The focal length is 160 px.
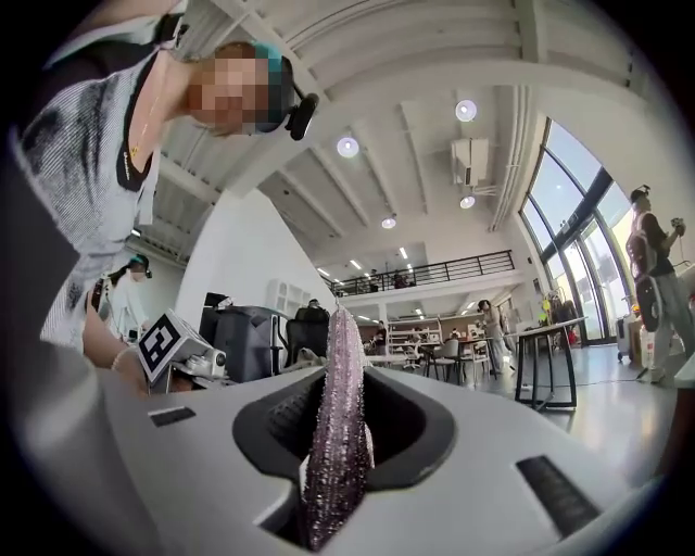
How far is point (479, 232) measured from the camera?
5.39 metres

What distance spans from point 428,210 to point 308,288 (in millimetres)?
5934

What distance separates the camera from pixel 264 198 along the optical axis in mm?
3055

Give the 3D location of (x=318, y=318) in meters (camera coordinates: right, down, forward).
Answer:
(-0.346, 0.413, 1.772)

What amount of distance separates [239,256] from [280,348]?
193.3 centimetres

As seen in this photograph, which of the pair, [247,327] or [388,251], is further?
[388,251]

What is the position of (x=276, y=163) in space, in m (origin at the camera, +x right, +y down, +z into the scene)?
(-0.714, -1.149, 1.307)

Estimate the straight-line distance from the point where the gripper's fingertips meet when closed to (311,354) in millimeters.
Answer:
1532

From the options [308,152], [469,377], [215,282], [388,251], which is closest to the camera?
[215,282]

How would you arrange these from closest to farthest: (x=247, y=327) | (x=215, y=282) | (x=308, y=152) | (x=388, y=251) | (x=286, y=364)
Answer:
(x=247, y=327) < (x=286, y=364) < (x=215, y=282) < (x=308, y=152) < (x=388, y=251)

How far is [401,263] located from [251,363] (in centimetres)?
712.4

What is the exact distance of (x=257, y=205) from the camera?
2.87m

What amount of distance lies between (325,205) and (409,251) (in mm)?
4132

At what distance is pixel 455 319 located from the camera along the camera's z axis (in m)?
6.05

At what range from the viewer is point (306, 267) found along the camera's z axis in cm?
410.1

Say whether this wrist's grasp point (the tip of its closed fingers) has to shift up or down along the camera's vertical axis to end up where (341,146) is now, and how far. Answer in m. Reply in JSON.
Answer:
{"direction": "up", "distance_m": 3.366}

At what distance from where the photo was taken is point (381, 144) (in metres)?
4.03

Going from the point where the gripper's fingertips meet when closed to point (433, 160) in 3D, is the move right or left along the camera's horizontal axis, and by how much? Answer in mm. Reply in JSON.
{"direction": "right", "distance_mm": 2726}

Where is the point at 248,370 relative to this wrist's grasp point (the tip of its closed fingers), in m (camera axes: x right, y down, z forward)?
(-0.828, 0.680, 1.012)

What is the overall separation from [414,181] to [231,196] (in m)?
5.84

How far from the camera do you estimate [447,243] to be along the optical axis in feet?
19.38

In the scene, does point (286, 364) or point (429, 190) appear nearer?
point (286, 364)

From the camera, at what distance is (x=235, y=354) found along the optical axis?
1132 mm

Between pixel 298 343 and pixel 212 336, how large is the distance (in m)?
0.90

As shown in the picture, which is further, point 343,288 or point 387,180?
point 343,288

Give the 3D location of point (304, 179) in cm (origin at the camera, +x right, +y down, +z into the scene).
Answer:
(-153.5, -346.0, 491.9)

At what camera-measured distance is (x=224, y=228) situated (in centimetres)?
148.5
